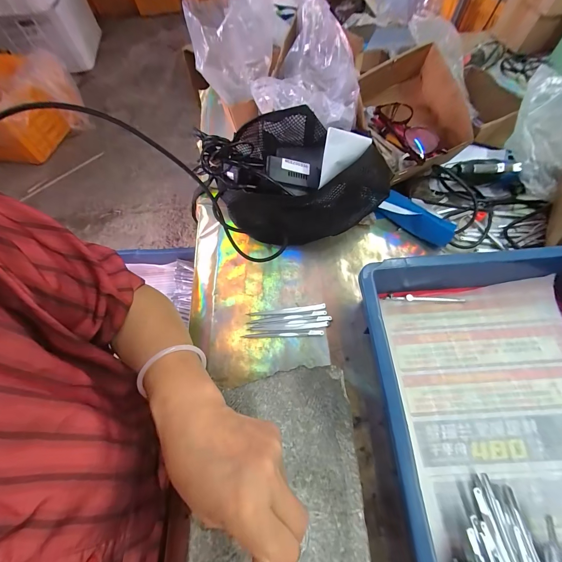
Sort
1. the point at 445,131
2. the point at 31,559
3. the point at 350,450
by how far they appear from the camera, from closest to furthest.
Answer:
the point at 31,559 < the point at 350,450 < the point at 445,131

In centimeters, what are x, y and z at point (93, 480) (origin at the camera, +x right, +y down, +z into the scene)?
(-13.0, 13.8, 18.6)

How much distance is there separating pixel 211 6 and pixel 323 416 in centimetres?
65.1

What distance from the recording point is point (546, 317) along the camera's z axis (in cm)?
34.5

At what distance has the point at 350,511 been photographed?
23.1cm

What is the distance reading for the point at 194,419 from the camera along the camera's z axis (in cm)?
20.5

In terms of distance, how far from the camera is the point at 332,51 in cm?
36.6

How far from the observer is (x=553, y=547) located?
9.40 inches

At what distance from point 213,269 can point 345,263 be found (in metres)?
0.200

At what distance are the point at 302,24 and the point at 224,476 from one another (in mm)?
513

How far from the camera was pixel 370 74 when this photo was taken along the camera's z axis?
378mm

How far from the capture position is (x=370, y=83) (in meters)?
0.404

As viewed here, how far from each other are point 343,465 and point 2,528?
231 mm

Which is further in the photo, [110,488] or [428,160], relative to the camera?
[428,160]

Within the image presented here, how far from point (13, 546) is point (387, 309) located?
37.4 centimetres

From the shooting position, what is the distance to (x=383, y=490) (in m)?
0.282

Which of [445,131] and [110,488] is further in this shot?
[445,131]

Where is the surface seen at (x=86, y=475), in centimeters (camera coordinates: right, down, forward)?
(-13.2, 13.2, 18.2)

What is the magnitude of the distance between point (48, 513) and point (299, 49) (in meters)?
0.549

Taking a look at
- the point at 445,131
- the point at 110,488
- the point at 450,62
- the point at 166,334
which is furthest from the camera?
the point at 450,62

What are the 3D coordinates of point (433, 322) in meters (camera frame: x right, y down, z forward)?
(0.199, 0.054, 0.351)

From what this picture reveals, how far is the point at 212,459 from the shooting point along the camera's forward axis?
0.178m
